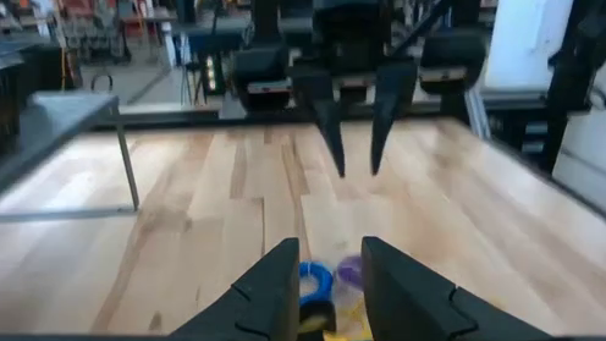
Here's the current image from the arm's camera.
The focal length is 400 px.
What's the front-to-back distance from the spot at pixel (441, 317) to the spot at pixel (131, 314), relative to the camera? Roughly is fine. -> around 24 centimeters
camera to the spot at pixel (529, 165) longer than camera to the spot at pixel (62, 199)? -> yes
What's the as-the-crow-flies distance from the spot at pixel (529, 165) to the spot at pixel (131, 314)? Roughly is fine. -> around 54 centimeters
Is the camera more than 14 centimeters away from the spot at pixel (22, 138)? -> yes
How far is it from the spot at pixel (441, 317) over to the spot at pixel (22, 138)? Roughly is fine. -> around 32 centimeters
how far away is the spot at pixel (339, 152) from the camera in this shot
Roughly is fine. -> around 29 centimeters
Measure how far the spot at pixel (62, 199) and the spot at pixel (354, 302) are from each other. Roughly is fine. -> around 39 centimeters
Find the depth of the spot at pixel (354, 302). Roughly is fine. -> around 32 centimeters
